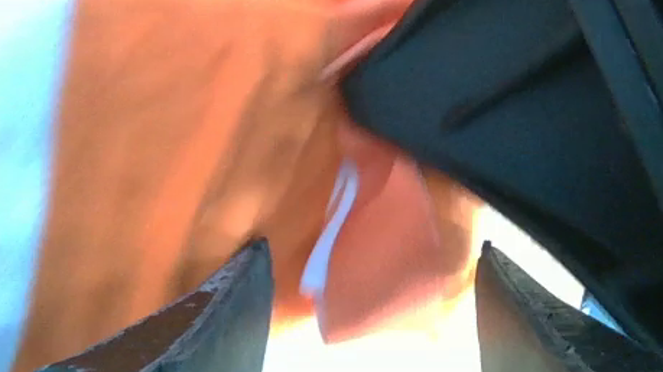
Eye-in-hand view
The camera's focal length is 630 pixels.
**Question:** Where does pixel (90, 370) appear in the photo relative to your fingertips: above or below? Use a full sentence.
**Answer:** Pixel (90, 370) appears below the fingertips in the photo.

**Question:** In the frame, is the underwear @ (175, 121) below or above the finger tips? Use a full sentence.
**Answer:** In the frame, the underwear @ (175, 121) is above the finger tips.

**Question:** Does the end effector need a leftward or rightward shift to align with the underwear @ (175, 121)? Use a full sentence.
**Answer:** To line up with the underwear @ (175, 121), the gripper must shift left.

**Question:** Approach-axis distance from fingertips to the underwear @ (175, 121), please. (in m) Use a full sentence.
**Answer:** Moving straight along its axis, the tool tip reaches the level of the underwear @ (175, 121) after 0.012m.

